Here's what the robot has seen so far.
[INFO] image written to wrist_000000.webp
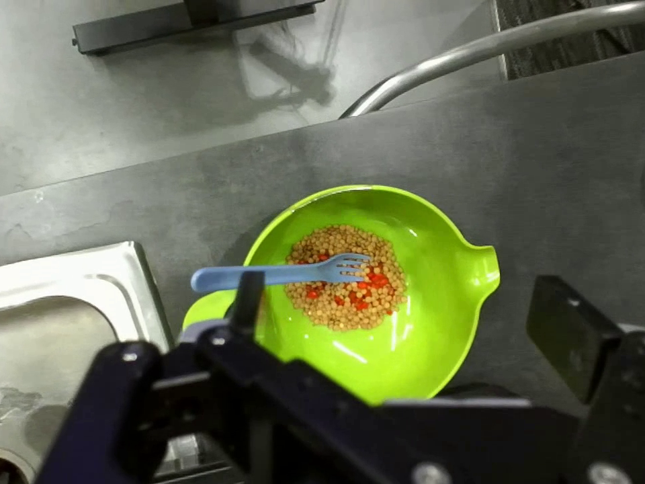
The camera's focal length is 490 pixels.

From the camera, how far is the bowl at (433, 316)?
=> 42.5 cm
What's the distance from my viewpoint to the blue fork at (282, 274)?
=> 36.3 cm
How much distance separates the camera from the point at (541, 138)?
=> 46.5 cm
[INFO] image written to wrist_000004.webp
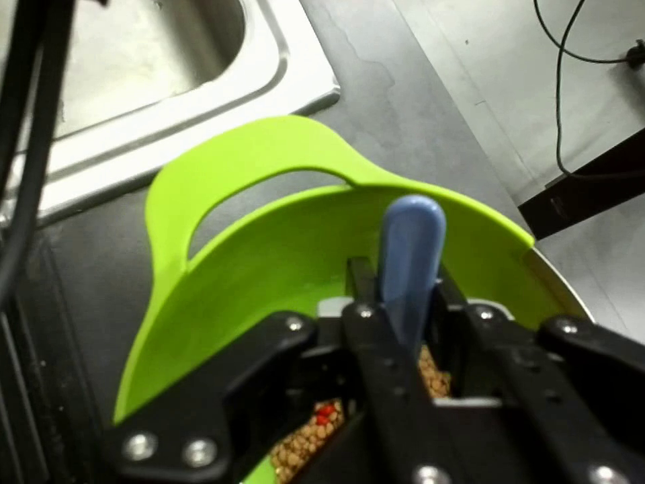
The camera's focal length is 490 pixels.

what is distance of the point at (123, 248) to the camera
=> 26.8 cm
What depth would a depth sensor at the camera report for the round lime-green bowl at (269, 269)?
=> 22.7 cm
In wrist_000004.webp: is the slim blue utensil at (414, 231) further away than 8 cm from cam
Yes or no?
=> Yes
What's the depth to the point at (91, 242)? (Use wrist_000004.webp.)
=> 26.7 cm
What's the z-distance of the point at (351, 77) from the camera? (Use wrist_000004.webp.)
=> 30.7 cm
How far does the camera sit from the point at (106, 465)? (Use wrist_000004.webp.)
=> 7.5 cm
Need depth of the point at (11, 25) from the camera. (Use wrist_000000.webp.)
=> 113.2 cm
